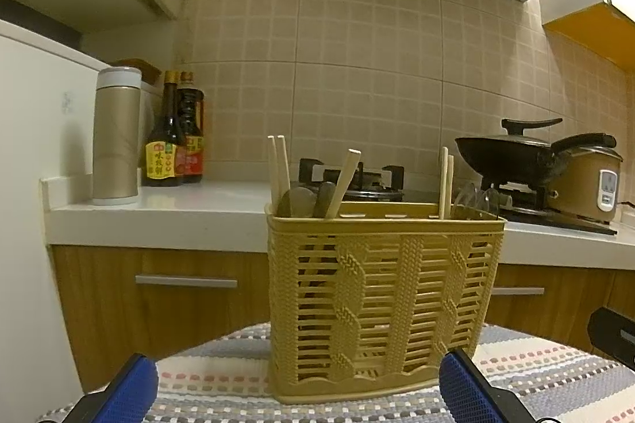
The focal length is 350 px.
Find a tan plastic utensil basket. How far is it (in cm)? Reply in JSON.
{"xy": [380, 302], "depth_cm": 23.7}
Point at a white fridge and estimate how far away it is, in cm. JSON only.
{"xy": [7, 198], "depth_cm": 32.0}
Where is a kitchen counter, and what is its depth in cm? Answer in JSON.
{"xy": [162, 216], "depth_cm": 41.0}
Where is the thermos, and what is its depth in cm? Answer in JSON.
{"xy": [117, 135], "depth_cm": 42.2}
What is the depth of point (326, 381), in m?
0.253
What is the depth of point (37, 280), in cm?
39.1
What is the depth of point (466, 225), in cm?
23.0
